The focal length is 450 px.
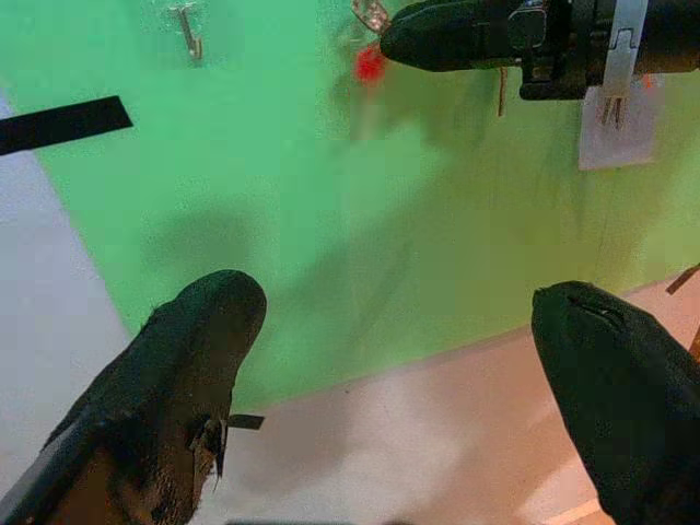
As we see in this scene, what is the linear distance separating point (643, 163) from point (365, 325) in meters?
0.281

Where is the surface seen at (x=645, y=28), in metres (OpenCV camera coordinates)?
(0.119, -0.095, 0.181)

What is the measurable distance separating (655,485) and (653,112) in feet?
1.258

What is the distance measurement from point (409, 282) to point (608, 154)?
0.194m

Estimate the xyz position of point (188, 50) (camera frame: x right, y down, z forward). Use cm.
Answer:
(-9.1, -11.5, 24.3)

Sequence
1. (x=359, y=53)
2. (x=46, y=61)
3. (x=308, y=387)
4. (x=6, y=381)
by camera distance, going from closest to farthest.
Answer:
(x=46, y=61) < (x=359, y=53) < (x=6, y=381) < (x=308, y=387)

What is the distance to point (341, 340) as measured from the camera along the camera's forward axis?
0.393 metres

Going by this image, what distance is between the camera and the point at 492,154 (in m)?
0.336

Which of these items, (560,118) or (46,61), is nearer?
(46,61)

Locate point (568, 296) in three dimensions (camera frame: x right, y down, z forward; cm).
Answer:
(4.1, 0.7, 8.5)

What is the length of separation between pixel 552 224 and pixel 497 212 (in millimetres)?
64

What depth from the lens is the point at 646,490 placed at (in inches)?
2.49

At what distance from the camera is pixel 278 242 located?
1.063ft

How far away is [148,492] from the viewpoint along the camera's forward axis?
0.060 meters

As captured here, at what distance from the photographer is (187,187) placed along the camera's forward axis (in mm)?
283

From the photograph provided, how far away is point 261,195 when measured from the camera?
0.301 meters

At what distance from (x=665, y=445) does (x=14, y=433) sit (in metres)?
0.430

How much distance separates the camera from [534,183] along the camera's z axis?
363 mm

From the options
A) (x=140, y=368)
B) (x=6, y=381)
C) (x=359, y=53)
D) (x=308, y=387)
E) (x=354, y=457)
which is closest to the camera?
(x=140, y=368)

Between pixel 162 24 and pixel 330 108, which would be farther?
pixel 330 108

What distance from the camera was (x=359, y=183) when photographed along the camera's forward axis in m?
0.318

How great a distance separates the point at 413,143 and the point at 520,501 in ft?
2.154

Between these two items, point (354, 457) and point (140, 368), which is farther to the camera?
point (354, 457)
